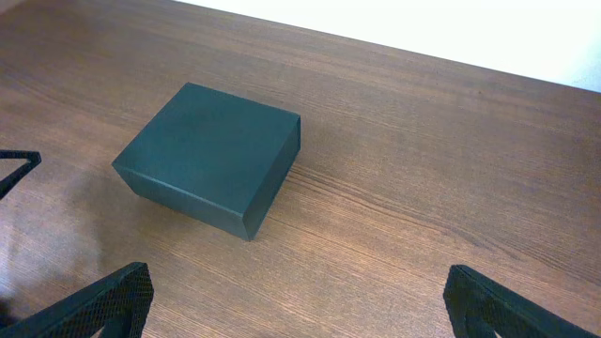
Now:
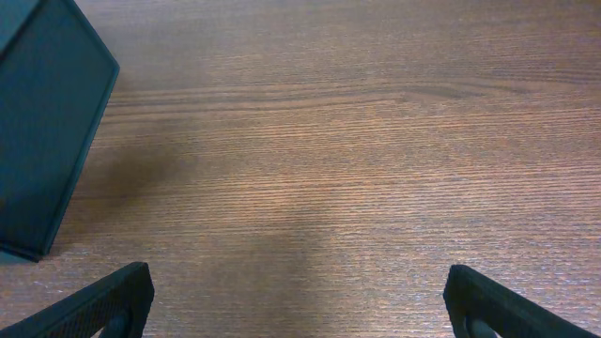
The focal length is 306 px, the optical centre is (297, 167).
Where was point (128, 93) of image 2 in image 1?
[301, 166]
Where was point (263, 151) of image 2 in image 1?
[362, 231]
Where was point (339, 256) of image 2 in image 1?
[381, 299]
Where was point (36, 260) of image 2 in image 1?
[249, 240]
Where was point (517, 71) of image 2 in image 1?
[519, 244]
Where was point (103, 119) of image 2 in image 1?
[287, 178]
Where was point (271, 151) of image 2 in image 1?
[366, 233]
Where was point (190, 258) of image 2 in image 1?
[315, 270]
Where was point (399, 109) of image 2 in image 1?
[440, 238]
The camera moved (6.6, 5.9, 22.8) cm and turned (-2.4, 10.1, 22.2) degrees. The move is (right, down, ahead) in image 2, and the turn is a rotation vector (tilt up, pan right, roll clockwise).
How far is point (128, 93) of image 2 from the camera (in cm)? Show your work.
Same point in image 1: (301, 166)
Lens distortion: small
Without the rotation = (301, 166) rotated by (2.4, -10.1, -22.2) degrees = (245, 162)
Shift in x = 245 - 128 = 117 px
Pixels from centre = 245 - 297 = -52 px
Depth = (focal length · move right - pixels from centre · move ahead) / shift = (306 · 6.6 - (-52) · 22.8) / 117 = (2019.6 - (-1185.6)) / 117 = 3205.2 / 117 = 27.4 cm
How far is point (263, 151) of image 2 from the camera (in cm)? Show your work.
Same point in image 1: (362, 231)
Lens distortion: small
Without the rotation = (362, 231) rotated by (2.4, -10.1, -22.2) degrees = (324, 198)
Shift in x = 324 - 263 = 61 px
Pixels from centre = 324 - 297 = 27 px
Depth = (focal length · move right - pixels from centre · move ahead) / shift = (306 · 6.6 - 27 · 22.8) / 61 = (2019.6 - 615.6) / 61 = 1404 / 61 = 23.0 cm
